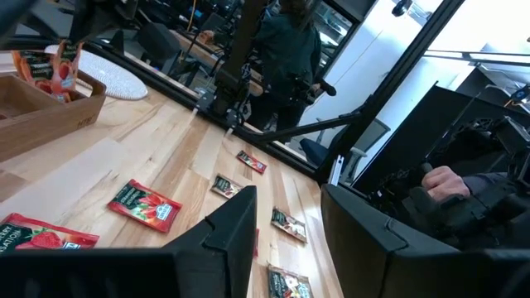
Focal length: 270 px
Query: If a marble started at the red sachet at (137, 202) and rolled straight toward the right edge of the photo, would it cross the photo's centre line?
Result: yes
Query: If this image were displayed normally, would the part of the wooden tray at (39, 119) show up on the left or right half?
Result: left
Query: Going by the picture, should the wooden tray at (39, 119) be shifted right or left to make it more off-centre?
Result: left
